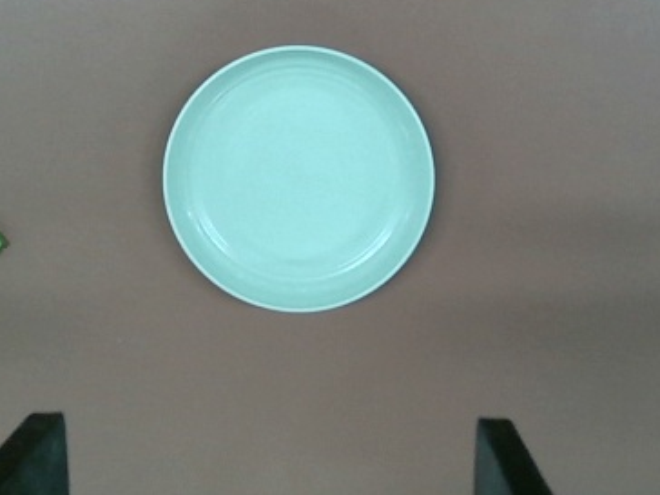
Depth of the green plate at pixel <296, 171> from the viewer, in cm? 52.9 cm from the camera.
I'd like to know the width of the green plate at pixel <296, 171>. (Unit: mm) Roughly 196 mm.
